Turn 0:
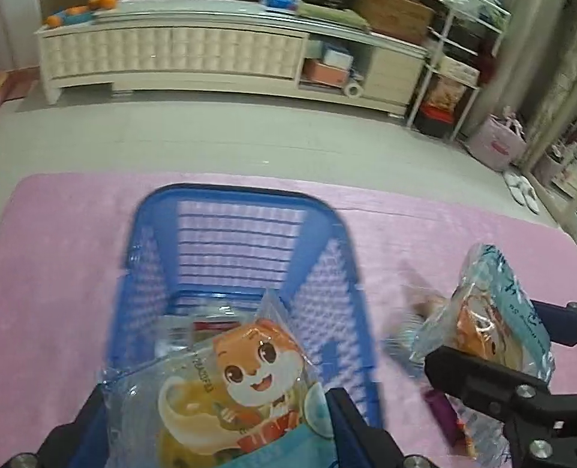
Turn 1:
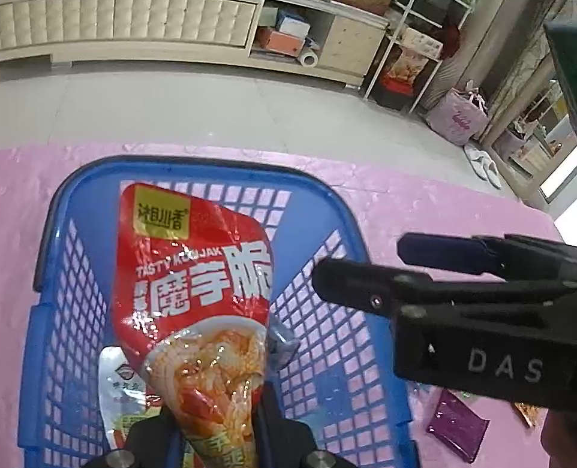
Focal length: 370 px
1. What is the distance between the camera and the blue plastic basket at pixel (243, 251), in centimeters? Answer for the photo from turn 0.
35.6cm
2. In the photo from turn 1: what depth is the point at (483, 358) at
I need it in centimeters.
8.2cm
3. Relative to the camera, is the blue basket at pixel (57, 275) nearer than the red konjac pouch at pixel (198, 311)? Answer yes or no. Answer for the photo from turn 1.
no
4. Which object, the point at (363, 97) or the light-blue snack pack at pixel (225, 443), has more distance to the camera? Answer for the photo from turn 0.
the point at (363, 97)
